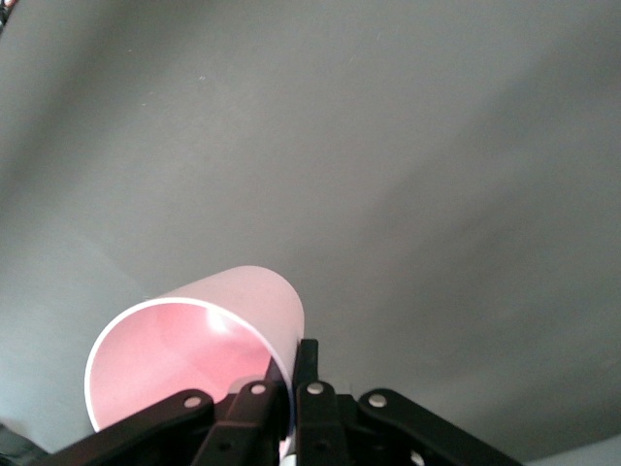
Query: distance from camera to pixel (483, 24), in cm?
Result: 44.3 centimeters
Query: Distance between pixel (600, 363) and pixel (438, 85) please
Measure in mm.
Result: 549 millimeters
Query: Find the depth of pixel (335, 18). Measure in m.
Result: 0.465 meters
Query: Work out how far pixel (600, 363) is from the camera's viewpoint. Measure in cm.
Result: 63.5 centimeters
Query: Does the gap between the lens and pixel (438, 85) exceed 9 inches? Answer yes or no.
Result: yes
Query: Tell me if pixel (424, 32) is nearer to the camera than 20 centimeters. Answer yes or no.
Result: no
